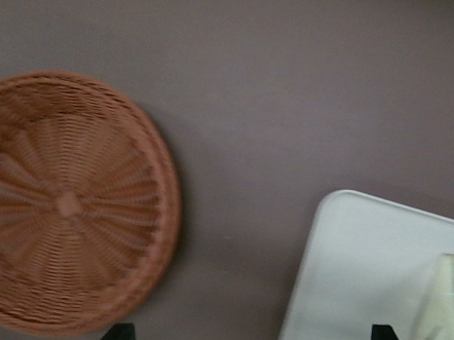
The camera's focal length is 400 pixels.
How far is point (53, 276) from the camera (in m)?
0.479
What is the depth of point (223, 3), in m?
0.472
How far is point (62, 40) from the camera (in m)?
0.481
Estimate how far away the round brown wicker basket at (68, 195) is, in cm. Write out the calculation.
Actual size ~ 28.7 cm
Edge pixels: (67, 73), (67, 334)
Size in pixels = 334 - 73 = 261 px
Depth = focal length * actual size / size in pixels = 400 * 28.7 / 261 = 44.0 cm
